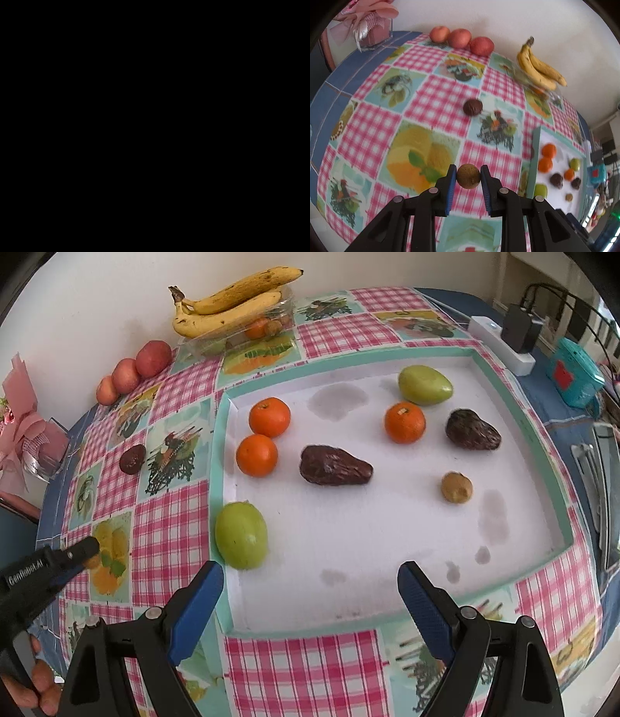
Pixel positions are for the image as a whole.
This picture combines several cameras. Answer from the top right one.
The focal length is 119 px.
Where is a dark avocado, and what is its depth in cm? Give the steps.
Pixel: (473, 107)
Opposite edges: (462, 108), (482, 107)
Size in the image = sqrt((482 - 462)^2 + (108 - 107)^2) = 20 px
Physical size: about 3.5 cm
Distance = focal length * physical size / size in the image = 119 * 3.5 / 20 = 20.8 cm
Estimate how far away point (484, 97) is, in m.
0.23
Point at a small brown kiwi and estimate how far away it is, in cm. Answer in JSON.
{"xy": [468, 176], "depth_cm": 10.2}
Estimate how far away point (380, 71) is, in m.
0.20
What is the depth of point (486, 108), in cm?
22.8
